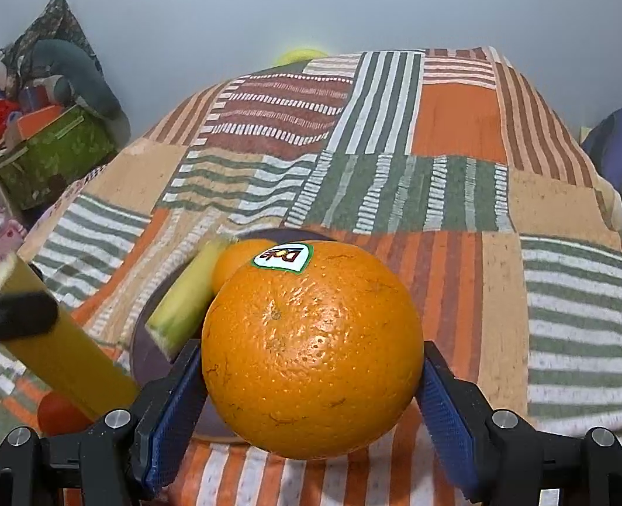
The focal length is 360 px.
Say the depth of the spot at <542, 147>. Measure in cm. 38.2 cm.
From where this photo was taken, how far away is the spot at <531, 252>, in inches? 10.2 in.
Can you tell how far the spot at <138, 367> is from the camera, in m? 0.245 m.
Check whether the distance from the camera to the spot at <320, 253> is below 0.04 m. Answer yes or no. No.
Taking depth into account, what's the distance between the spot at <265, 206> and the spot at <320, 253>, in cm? 28.7 cm.
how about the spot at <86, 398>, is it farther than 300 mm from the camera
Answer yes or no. No.
